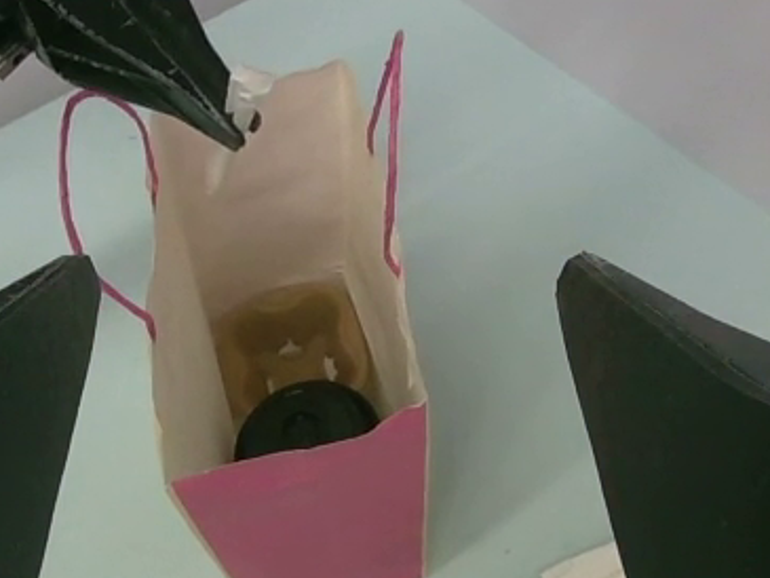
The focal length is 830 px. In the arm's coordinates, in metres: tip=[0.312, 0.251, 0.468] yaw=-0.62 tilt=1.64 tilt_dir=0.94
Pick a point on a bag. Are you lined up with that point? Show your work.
Bag: at (302, 509)
Where the gripper would land, going straight down: below the image
Error right in the image ~ -0.030 m
Error up in the image ~ 0.055 m
Image right, in the arm's axes = (cos(yaw), sin(yaw)) = (cos(-0.62), sin(-0.62)) = (0.814, -0.581)
Image up, in the arm's axes = (-sin(yaw), cos(yaw)) = (0.581, 0.814)
Move = error right * image right + error up * image up = -0.030 * (0.814, -0.581) + 0.055 * (0.581, 0.814) = (0.008, 0.062) m
Goal = tip + move = (0.312, 0.251) + (0.008, 0.062) = (0.320, 0.313) m
Length of the move = sqrt(0.008**2 + 0.062**2) = 0.063 m
Lined up (within 0.02 m)? 0.063 >= 0.02, so no
